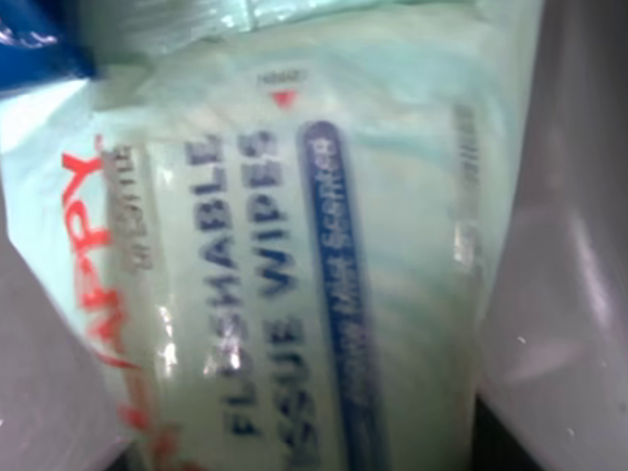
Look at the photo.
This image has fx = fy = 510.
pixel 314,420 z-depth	7.1 cm
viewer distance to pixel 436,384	7.4 cm
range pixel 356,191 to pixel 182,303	3.0 cm
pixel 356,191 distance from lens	7.6 cm
